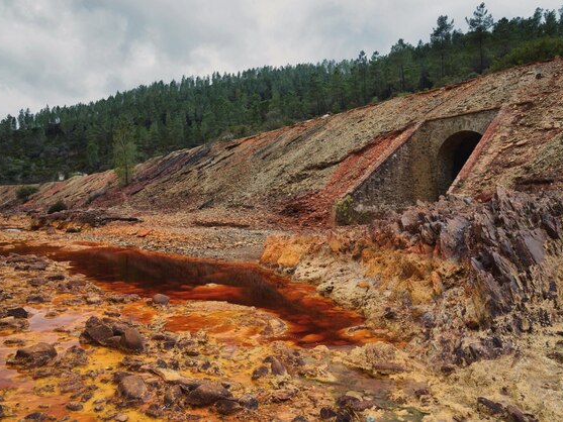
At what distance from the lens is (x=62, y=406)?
406 centimetres

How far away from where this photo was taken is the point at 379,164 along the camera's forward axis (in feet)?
63.4

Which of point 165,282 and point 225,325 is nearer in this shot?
point 225,325

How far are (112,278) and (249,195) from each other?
15519 mm

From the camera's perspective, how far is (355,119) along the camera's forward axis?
28.0 metres

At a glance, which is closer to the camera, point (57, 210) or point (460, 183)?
point (460, 183)

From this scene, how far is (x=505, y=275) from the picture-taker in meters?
5.99

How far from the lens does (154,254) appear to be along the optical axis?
53.3 feet

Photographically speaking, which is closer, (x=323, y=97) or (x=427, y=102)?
(x=427, y=102)

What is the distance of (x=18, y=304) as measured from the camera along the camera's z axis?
792cm

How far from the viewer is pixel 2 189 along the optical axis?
68.5 m

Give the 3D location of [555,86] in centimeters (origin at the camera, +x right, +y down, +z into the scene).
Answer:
(1276, -582, 1803)

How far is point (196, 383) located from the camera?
4.53 m

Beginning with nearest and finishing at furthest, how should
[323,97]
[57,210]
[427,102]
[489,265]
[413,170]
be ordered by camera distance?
1. [489,265]
2. [413,170]
3. [427,102]
4. [57,210]
5. [323,97]

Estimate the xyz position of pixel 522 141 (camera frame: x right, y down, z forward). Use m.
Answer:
(9.80, -2.82, 15.80)

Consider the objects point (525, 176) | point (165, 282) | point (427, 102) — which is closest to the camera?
point (165, 282)

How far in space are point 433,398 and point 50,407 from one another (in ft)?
13.4

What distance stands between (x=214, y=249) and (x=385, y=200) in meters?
8.59

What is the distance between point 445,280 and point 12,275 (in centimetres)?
1077

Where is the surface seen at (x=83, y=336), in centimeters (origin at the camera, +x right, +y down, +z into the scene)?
(-294, 187, 595)

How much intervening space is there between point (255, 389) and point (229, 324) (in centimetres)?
261

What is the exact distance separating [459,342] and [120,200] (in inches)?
1574

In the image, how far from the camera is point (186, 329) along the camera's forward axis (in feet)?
22.6
